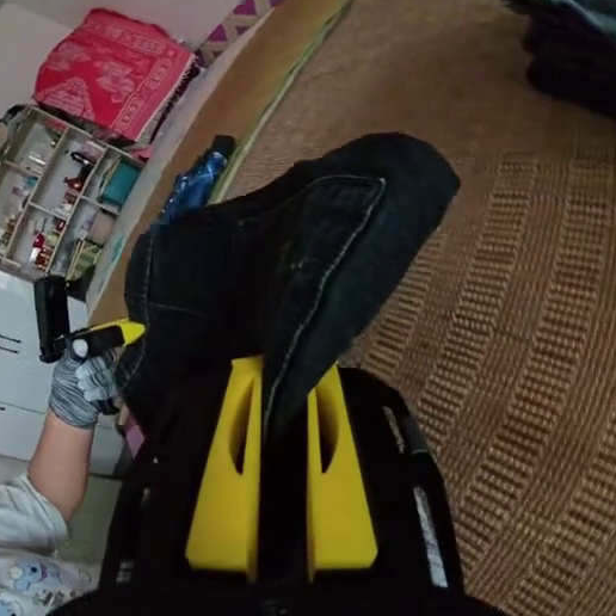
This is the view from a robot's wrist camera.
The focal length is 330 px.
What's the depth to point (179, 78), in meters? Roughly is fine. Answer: 2.5 metres
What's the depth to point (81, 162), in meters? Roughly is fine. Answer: 2.6 metres
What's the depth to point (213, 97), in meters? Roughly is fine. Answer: 1.6 metres
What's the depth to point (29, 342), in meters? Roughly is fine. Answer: 2.1 metres
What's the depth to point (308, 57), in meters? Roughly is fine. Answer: 0.8 metres
